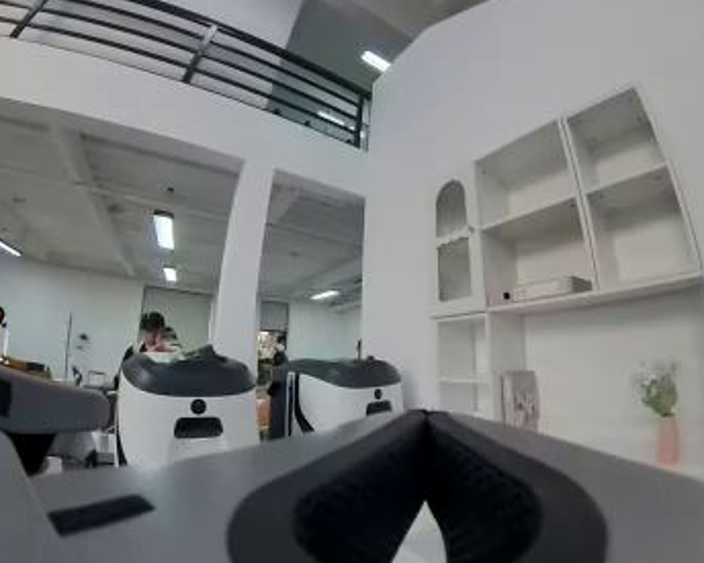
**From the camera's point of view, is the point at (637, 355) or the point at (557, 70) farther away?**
point at (557, 70)

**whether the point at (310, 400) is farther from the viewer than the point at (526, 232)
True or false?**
true

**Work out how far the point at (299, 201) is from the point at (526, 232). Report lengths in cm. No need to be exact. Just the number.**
231

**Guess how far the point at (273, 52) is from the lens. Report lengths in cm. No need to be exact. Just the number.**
265

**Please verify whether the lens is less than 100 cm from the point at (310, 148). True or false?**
false

